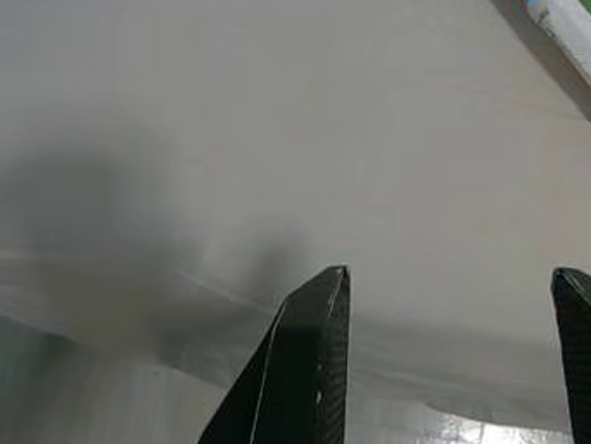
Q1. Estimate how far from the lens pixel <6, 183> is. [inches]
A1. 12.5

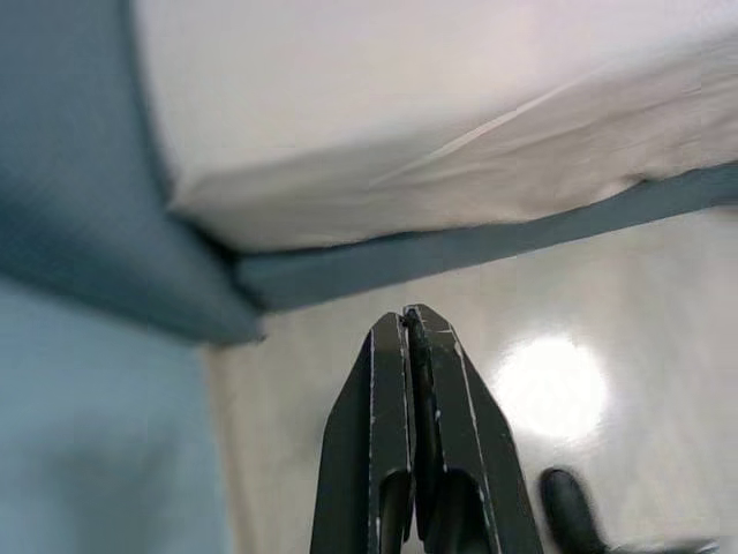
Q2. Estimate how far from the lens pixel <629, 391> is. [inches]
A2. 28.4

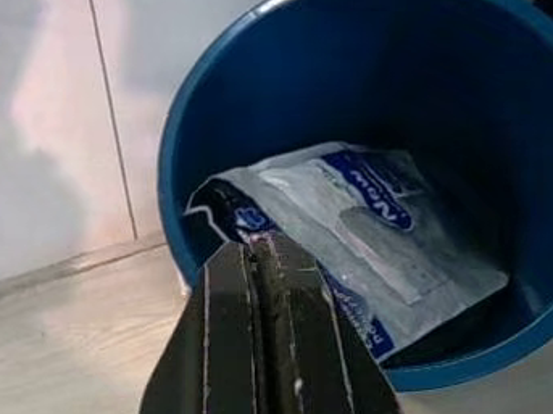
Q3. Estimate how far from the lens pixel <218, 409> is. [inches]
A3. 2.7

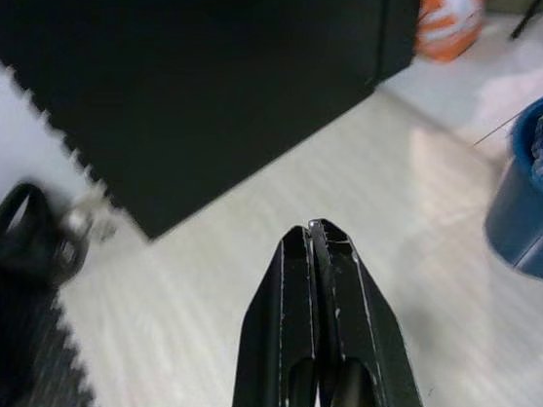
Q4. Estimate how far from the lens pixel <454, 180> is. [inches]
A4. 38.1

